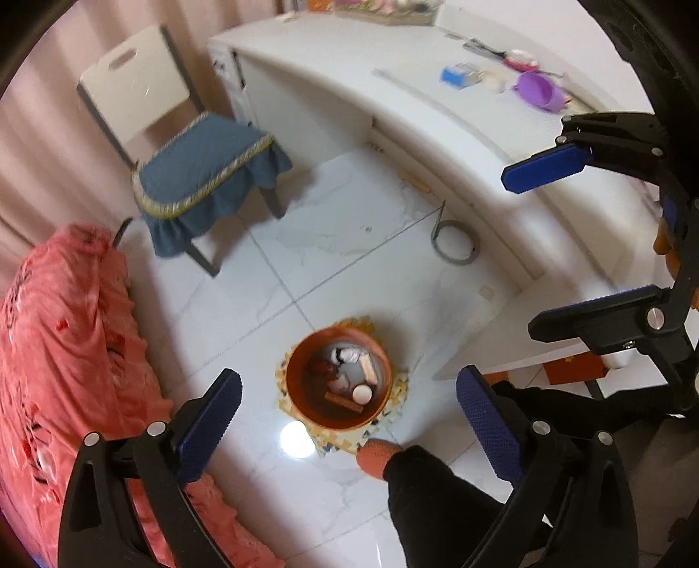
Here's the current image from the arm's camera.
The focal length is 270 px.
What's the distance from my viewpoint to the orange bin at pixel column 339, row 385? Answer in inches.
28.5
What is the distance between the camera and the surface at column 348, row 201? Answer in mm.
1060
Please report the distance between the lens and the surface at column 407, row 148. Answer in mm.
1032
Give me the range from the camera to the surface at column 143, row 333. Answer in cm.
88.5
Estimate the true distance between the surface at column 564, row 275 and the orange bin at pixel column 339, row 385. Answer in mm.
638
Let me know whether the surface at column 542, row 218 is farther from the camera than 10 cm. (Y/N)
Y
